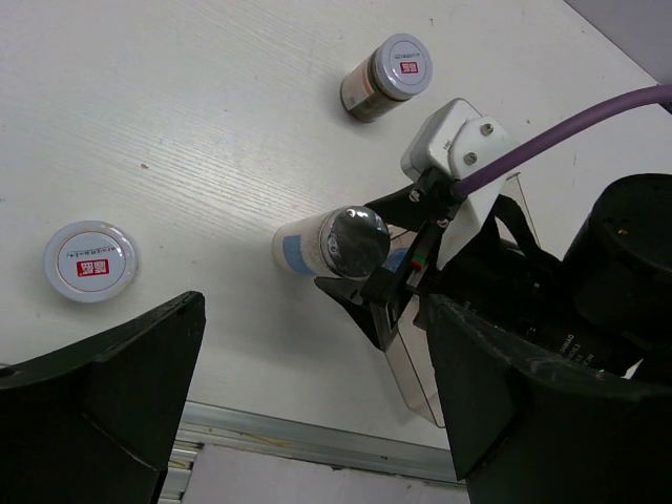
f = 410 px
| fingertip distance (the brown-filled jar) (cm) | 33 |
